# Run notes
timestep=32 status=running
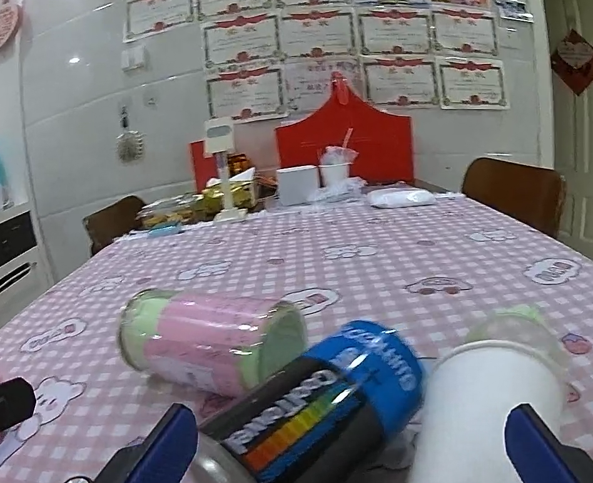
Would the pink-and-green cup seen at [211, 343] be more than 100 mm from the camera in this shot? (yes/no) Yes.
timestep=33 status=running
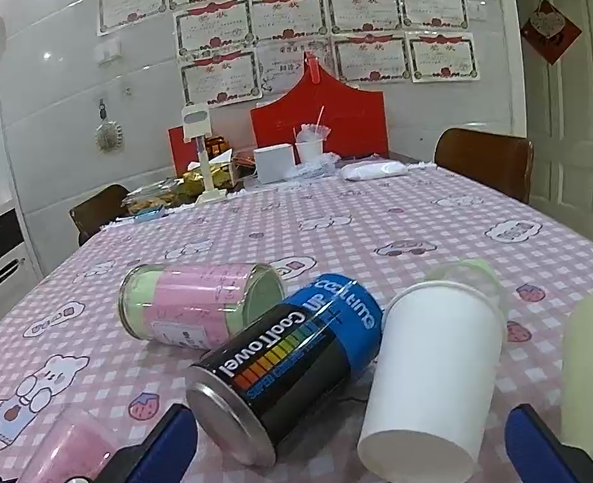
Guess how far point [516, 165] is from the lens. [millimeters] 729 mm.
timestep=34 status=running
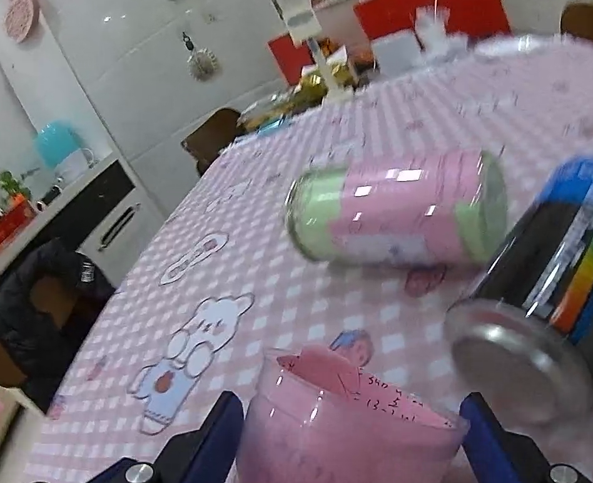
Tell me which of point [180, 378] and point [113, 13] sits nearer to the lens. Point [180, 378], it seems.
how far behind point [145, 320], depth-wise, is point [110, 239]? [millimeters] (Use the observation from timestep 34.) 971 mm behind.
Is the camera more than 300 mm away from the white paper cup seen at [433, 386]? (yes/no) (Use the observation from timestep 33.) No.
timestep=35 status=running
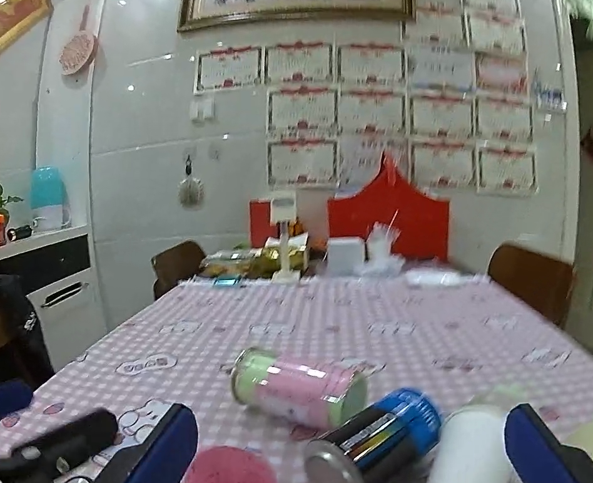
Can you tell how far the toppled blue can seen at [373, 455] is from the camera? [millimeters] About 237 mm from the camera.
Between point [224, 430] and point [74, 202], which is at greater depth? Probably point [74, 202].
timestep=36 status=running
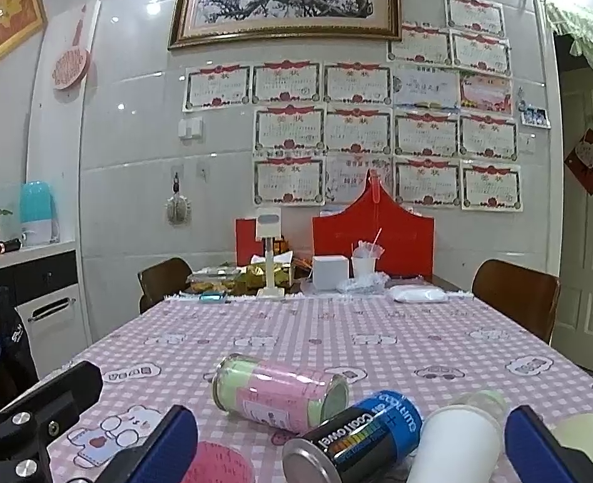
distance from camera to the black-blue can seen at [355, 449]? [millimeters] It's about 243 mm away.
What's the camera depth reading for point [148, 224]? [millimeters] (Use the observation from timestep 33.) About 795 mm.
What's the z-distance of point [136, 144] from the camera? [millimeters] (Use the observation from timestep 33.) About 1329 mm.
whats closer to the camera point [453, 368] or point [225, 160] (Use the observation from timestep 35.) Point [453, 368] is closer.
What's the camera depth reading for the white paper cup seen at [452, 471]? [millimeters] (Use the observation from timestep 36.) The camera is 206 mm from the white paper cup seen at [452, 471].
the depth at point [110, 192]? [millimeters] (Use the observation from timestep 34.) About 1409 mm from the camera.
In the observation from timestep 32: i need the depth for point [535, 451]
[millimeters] About 74 mm.
